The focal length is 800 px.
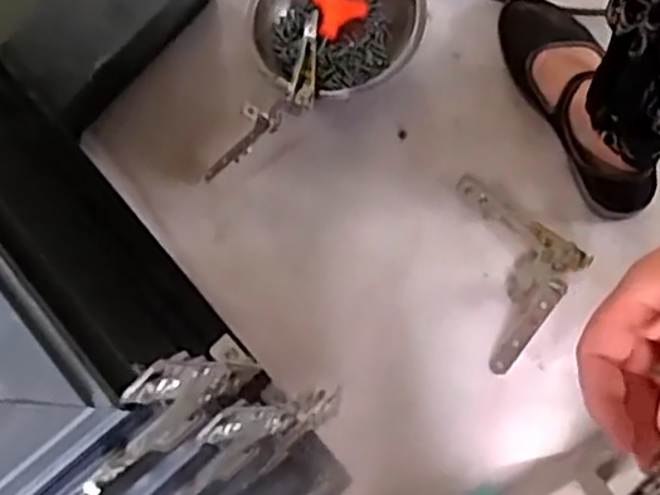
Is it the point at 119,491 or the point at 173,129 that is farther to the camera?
the point at 173,129

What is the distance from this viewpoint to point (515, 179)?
0.807m

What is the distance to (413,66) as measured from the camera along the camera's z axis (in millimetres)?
826

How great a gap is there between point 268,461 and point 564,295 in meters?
0.381

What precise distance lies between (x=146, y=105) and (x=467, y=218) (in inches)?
14.54

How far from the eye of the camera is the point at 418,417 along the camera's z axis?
747 mm

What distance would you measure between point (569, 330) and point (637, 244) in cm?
11.9

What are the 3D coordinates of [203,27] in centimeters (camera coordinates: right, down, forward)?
(-13.9, -24.4, 89.2)

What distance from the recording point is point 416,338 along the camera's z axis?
77.1 cm

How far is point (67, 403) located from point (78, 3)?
1.925 feet

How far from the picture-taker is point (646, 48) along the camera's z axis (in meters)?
0.567

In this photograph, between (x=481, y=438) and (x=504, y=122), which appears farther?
(x=504, y=122)

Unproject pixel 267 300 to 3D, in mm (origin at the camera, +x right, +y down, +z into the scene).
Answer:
(-59, 51, 787)

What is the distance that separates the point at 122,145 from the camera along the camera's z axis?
868 mm

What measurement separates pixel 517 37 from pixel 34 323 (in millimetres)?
618

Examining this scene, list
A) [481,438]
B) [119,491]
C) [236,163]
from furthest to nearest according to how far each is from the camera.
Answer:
[236,163] > [481,438] > [119,491]

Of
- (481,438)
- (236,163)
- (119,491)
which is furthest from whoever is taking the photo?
(236,163)

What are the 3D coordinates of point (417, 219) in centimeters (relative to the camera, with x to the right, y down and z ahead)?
(9.0, -2.8, 80.5)

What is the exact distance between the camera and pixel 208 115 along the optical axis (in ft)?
2.825

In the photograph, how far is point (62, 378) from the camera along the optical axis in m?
0.363

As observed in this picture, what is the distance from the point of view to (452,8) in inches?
33.97

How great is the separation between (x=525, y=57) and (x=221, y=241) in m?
0.368

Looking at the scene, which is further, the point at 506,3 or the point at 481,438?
the point at 506,3
